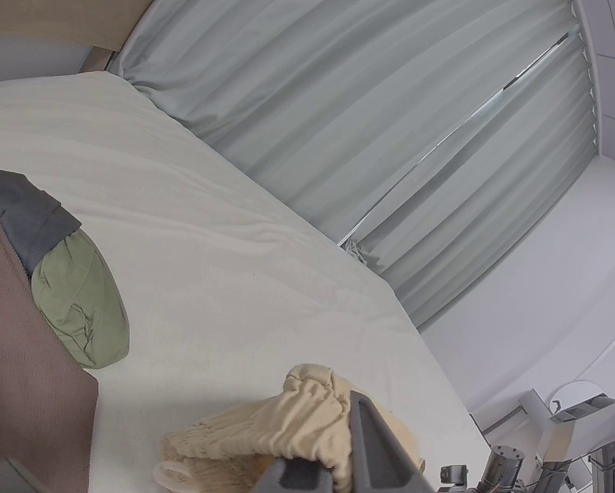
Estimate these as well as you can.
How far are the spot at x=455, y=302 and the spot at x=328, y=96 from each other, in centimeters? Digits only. 197
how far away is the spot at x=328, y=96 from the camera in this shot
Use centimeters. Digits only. 98
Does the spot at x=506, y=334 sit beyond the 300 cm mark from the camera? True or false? false
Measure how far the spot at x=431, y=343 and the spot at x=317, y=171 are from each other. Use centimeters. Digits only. 181
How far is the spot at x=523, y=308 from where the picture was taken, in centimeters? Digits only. 152
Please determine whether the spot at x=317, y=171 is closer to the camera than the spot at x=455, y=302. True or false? true
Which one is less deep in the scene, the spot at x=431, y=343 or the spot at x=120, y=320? spot at x=120, y=320
